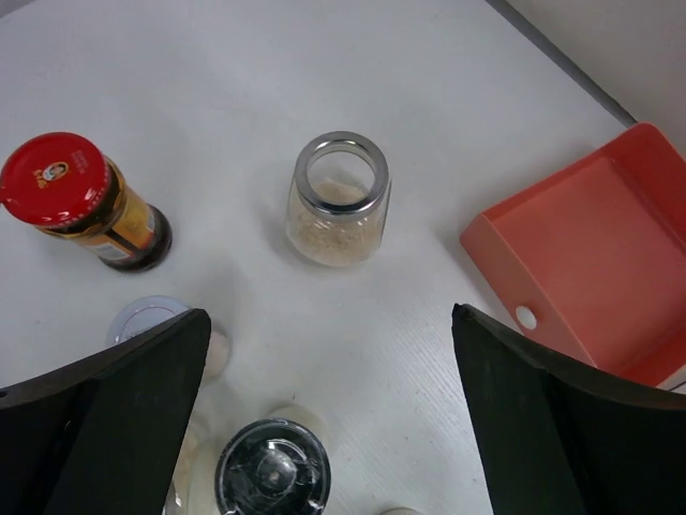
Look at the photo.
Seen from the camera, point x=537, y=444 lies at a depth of 8.2 cm.
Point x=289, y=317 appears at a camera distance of 37.9 cm.
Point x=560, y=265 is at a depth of 40.0 cm.
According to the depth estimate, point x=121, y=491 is 9.3 cm from the camera.
